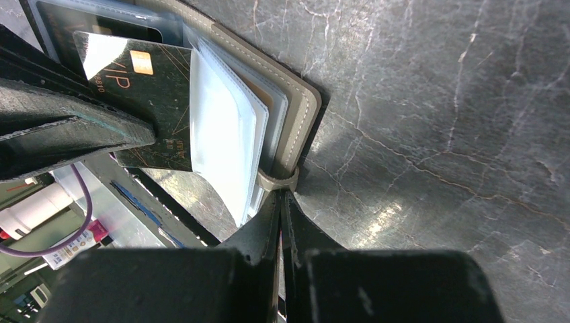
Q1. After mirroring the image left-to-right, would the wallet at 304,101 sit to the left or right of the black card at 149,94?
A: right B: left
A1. B: left

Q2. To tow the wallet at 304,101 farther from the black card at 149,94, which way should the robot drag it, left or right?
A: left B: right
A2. B: right

